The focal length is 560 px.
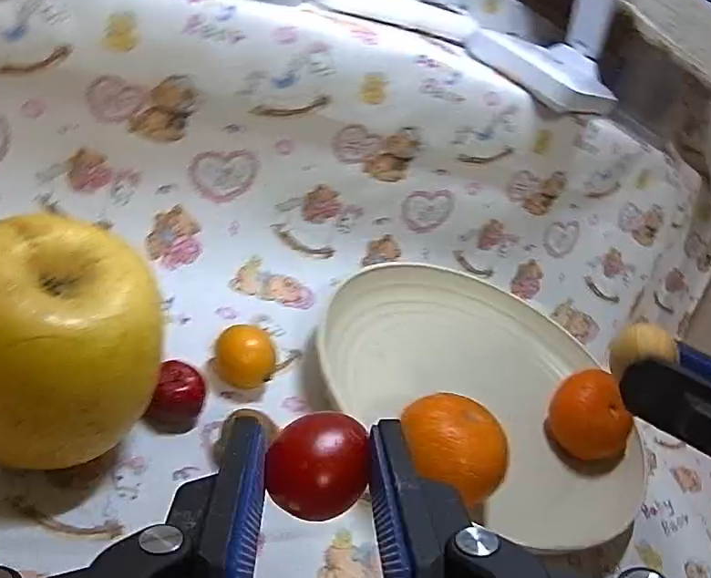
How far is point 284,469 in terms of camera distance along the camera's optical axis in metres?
0.116

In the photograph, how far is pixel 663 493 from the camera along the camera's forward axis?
0.293 m

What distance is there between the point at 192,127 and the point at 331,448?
202 mm

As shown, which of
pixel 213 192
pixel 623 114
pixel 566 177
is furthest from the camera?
pixel 623 114

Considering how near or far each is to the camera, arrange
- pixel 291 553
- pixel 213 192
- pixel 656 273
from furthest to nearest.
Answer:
pixel 656 273 > pixel 213 192 > pixel 291 553

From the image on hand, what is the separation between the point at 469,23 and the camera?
35.1 centimetres

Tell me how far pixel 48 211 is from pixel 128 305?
13.2cm

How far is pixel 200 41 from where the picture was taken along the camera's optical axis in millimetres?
234

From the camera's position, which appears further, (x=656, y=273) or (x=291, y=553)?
(x=656, y=273)

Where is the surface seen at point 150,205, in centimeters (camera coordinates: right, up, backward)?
(-10.8, 4.5, -28.1)

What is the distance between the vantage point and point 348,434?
0.120m

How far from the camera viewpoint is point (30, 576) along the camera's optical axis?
0.457 feet

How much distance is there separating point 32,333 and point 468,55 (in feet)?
1.033

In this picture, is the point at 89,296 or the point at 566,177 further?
the point at 566,177

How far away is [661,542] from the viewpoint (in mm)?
259

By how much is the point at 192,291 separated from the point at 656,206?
0.386 meters

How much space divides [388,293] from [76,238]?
194 mm

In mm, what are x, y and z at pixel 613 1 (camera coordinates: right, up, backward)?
(191, 206, -336)

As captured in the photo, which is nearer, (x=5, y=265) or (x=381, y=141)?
(x=5, y=265)

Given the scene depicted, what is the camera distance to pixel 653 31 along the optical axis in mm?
332

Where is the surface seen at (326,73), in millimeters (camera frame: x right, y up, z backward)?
(-13, 109, -269)

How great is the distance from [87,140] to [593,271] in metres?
0.384

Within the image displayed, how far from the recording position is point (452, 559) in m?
0.077
